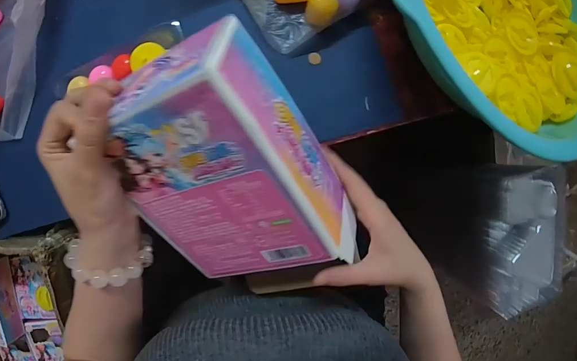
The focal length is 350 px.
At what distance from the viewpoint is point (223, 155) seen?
202 mm

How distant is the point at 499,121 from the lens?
283 millimetres

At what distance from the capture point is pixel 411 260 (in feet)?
1.032

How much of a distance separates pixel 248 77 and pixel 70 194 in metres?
0.143

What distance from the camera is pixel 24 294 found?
0.520 m

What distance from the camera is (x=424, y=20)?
26.9 cm

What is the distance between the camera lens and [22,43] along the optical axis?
33.7 cm

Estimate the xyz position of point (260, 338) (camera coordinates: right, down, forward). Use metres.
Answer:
(-0.016, 0.122, 0.255)

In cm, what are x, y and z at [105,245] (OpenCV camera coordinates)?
(-13.8, 5.0, 24.0)

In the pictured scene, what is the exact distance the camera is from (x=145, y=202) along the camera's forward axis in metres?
0.245

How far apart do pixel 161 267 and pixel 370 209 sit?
33.6 cm

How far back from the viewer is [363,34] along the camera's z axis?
0.396 metres

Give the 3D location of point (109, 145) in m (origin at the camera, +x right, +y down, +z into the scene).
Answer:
(-0.112, -0.023, 0.203)

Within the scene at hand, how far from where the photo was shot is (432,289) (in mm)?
325
